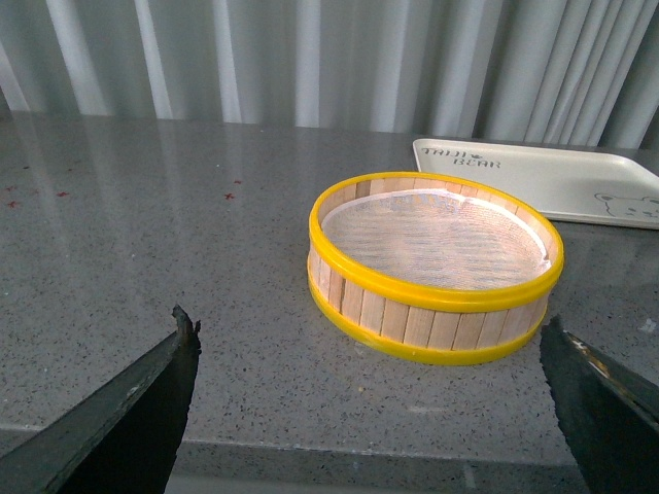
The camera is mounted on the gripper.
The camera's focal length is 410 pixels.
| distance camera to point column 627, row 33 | 26.3 inches |
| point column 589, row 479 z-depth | 3.3 inches |
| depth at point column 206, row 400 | 10.5 inches |
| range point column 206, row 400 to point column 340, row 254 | 5.3 inches |
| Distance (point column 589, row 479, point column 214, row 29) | 31.8 inches |
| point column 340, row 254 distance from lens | 11.9 inches |
